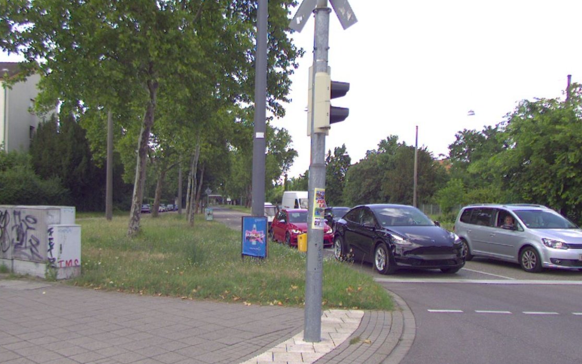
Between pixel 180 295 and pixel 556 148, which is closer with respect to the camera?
pixel 180 295

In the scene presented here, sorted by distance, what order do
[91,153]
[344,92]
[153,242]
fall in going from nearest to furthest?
[344,92]
[153,242]
[91,153]

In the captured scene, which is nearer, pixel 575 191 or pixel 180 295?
pixel 180 295

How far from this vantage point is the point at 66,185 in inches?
1869

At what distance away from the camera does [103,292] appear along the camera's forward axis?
337 inches

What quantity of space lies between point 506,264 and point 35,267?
11775mm

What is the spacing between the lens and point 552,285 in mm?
10634

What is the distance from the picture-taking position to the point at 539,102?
36182 millimetres

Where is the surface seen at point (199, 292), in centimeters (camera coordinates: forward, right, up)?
(838, -152, -177)

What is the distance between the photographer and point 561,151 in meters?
33.2

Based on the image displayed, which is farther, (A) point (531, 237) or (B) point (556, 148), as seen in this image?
(B) point (556, 148)

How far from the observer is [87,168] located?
48997 mm

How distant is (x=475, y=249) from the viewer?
1523cm

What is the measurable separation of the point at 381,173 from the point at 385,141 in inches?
231

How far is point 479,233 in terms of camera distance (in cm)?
1508

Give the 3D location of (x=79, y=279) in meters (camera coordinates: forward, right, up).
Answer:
(9.29, -3.99, -1.77)

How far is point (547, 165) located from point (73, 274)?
3087cm

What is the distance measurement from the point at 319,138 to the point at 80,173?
4696cm

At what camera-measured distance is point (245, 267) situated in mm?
10782

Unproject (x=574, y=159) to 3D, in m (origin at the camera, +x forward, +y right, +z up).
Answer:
(31.71, 16.09, 1.20)

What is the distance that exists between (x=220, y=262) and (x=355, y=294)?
4353 millimetres

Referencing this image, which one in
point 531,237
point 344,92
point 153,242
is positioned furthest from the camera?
point 153,242

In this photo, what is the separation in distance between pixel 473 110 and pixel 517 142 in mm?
4291
